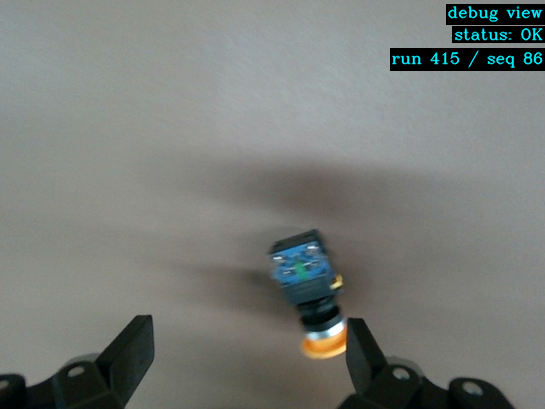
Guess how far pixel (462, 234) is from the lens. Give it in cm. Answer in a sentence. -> From where the picture was taken, pixel (462, 234) is about 21.7 centimetres away.
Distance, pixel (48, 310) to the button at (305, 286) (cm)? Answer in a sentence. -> The straight-line distance between pixel (48, 310) and the button at (305, 286) is 22.8 centimetres.
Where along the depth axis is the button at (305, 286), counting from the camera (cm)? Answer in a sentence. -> The distance from the camera to the button at (305, 286) is 21.5 centimetres.
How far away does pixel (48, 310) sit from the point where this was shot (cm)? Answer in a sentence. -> The distance from the camera to pixel (48, 310) comes out to 28.1 centimetres.
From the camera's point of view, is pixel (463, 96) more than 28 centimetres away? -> no
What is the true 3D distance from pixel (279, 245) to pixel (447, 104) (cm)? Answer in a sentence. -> A straight line from pixel (279, 245) to pixel (447, 104) would be 13.9 centimetres long.
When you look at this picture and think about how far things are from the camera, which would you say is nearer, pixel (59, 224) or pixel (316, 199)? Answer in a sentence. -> Of pixel (59, 224) and pixel (316, 199), the one in front from the camera's view is pixel (316, 199).
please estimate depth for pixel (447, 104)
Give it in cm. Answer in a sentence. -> In camera coordinates, pixel (447, 104) has a depth of 20.1 centimetres.
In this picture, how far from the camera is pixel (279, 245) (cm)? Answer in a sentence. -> In this image, the depth of pixel (279, 245) is roughly 22.8 centimetres.
